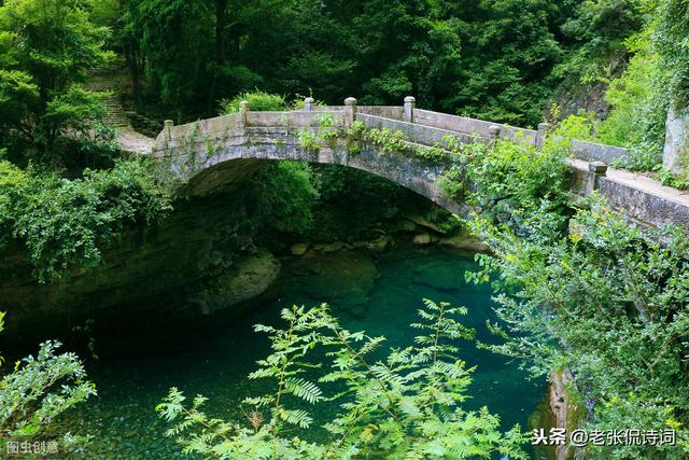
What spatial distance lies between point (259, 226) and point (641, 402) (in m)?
12.9

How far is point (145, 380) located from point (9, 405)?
5.87 meters

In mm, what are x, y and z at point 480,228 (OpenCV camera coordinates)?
(1611, -13, 5602)

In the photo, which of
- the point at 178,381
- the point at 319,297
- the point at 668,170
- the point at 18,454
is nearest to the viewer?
the point at 668,170

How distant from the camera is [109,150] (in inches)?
489

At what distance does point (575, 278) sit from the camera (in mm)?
4574

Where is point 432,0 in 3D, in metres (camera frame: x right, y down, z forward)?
(3.35, -8.76, 18.08)

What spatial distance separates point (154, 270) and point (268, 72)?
8.94m

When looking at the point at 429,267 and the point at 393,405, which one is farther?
the point at 429,267

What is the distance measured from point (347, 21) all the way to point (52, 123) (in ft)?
39.3

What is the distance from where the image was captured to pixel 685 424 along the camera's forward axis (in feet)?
12.6

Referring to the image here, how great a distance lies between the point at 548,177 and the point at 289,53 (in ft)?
46.8

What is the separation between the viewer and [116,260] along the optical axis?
35.9ft

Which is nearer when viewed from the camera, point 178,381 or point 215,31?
point 178,381

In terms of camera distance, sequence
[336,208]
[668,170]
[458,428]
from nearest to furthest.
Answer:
[458,428] < [668,170] < [336,208]

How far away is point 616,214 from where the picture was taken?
4793mm

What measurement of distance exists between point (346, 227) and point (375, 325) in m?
5.88

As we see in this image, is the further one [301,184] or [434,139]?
[301,184]

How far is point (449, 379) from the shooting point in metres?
4.07

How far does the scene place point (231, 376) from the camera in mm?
10422

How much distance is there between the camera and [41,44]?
11.2 meters

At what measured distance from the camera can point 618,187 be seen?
5246mm

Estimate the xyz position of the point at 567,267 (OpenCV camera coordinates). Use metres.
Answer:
(2.13, 0.36, 4.51)
